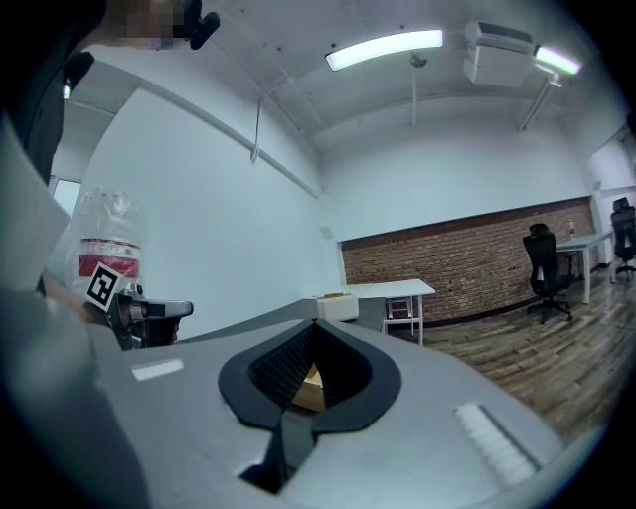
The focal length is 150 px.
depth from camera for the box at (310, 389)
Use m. Looks like 0.22 m.
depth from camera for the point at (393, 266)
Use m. Looks like 1.98 m.
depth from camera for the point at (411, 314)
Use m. Looks like 1.11 m.
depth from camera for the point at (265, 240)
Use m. Looks like 1.18 m.
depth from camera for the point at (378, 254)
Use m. Looks like 2.09 m.
